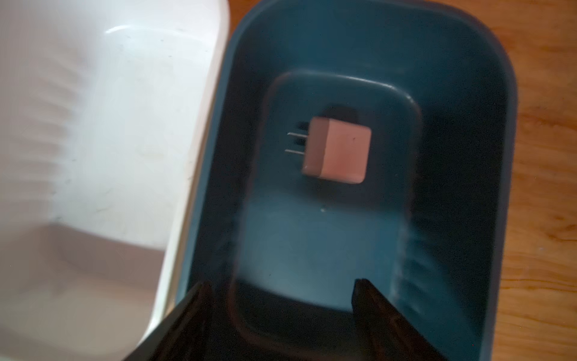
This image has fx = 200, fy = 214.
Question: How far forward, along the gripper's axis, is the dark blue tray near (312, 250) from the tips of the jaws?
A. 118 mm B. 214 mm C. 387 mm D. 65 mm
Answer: D. 65 mm

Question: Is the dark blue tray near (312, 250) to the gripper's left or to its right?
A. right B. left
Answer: A. right

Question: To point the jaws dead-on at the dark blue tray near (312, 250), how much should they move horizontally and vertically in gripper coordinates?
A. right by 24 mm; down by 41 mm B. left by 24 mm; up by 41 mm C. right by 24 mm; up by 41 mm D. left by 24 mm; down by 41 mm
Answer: A. right by 24 mm; down by 41 mm

